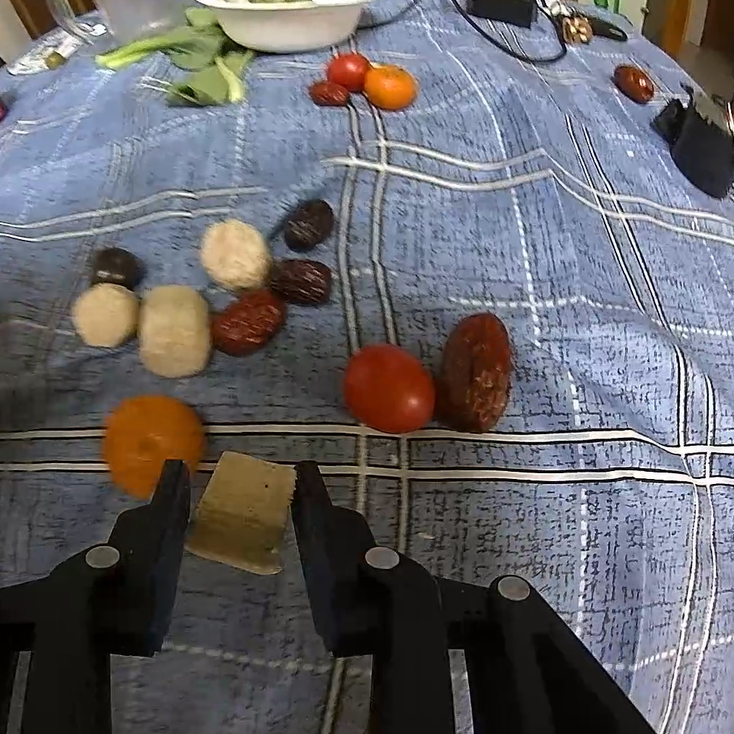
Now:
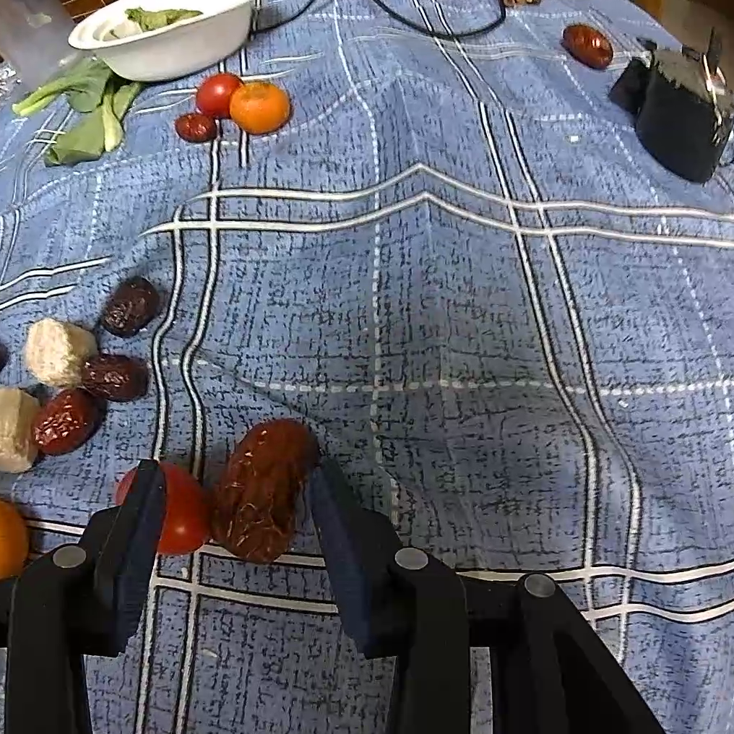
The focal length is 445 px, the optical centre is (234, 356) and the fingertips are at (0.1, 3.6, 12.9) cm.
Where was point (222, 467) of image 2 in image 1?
[423, 358]
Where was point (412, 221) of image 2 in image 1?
[543, 189]
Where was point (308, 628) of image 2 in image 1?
[513, 494]
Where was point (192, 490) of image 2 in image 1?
[423, 367]
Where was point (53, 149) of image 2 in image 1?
[189, 89]
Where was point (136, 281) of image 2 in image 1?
[317, 202]
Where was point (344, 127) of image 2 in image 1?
[472, 114]
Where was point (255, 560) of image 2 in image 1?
[466, 434]
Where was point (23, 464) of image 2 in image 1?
[195, 364]
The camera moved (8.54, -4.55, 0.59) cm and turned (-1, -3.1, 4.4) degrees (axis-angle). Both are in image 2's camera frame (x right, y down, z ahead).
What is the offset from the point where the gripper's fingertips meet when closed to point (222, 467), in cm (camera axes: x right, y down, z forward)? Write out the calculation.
Same point in image 1: (423, 358)
Lens distortion: small
With the camera's turn undone = (423, 358) rotated by (1, 3.1, -4.4) degrees = (451, 334)
Shift in x = 451 - 222 = 229 px
Pixels from centre = 451 - 234 = 217 px
Depth = (focal length * move right - pixels from centre * move ahead) / shift = (445 * 8.54 - 217 * 0.59) / 229 = (3800.3 - 128.03) / 229 = 3672.27 / 229 = 16.0 cm
Right of the camera = (x - centre x) * depth / focal length = (222 - 234) * 16.0 / 445 = -0.4 cm
Down from the camera = (y - centre y) * depth / focal length = (467 - 356) * 16.0 / 445 = 4.0 cm
Offset = (right, down, depth) - fingertips = (-0.4, 4.0, 16.0) - (0.1, 3.6, 12.9) = (-0.5, 0.4, 3.1) cm
Is that point where the fingertips would close? no
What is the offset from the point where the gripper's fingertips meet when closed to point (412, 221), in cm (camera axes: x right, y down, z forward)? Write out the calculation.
Same point in image 1: (543, 189)
Lens distortion: too large to triangulate
Depth by eye: about 15.1 cm
Right of the camera: about 6.6 cm
Down from the camera: about -5.0 cm
Offset = (right, down, depth) - fingertips = (6.6, -5.0, 15.1) - (0.1, 3.6, 12.9) = (6.5, -8.6, 2.2) cm
Is that point where the fingertips would close? no
